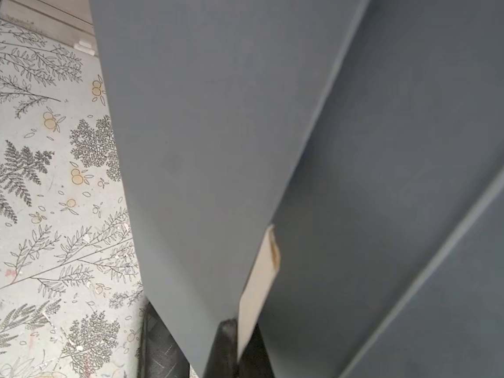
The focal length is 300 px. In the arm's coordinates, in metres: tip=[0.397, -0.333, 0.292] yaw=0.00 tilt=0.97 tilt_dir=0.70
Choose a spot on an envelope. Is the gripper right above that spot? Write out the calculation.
Envelope: pixel (258, 285)
Going straight down, the gripper lands at: (15, 241)
Gap right in the picture ≈ -0.014 m, after correcting for the viewing angle (in raw pixels, the point is right of the landing spot)
Gap up in the picture ≈ 0.020 m, after correcting for the viewing angle (in raw pixels, the point is below the landing spot)
Picture right, in the arm's axes = (cos(yaw), sin(yaw)) = (cos(0.00), sin(0.00)) = (1.000, 0.000)
Picture up, in the arm's axes = (-sin(yaw), cos(yaw)) = (0.000, 1.000)
Move = gap right * picture right + gap up * picture up = -0.014 * (1.000, 0.000) + 0.020 * (0.000, 1.000) = (-0.014, 0.020) m
New position = tip + move = (0.397, -0.333) + (-0.014, 0.020) = (0.383, -0.313) m
Length of the move = sqrt((-0.014)^2 + 0.020^2) = 0.024 m
Lined up (within 0.02 m)? 0.024 >= 0.02, so no
